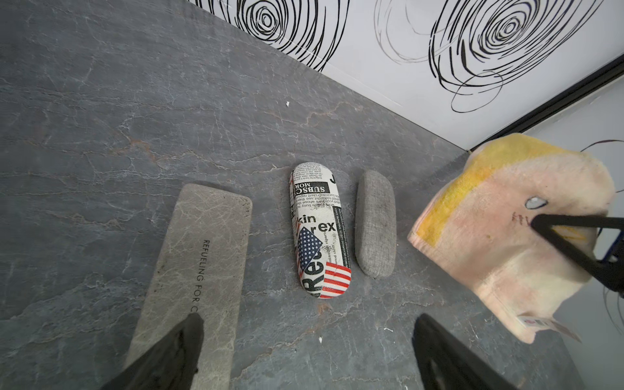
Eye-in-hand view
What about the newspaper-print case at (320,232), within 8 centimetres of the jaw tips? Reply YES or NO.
NO.
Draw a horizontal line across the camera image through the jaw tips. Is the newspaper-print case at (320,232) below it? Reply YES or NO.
NO.
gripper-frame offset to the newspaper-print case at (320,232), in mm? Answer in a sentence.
Measured from the fingertips in the gripper frame, the newspaper-print case at (320,232) lies 13 millimetres right, 59 millimetres down and 144 millimetres forward.
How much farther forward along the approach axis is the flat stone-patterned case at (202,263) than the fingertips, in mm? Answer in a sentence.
Looking down the gripper's axis, the fingertips are behind the flat stone-patterned case at (202,263) by 76 millimetres.
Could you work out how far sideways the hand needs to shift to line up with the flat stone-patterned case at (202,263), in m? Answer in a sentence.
The horizontal offset in the image from the tool tip to the flat stone-patterned case at (202,263) is 0.089 metres left.
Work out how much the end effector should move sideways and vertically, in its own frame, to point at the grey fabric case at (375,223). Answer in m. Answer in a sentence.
The in-plane displacement from the gripper axis to the grey fabric case at (375,223) amounts to 0.091 metres right and 0.078 metres down.
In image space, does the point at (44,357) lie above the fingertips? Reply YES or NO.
NO.
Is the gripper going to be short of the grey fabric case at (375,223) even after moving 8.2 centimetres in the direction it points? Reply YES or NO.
YES.
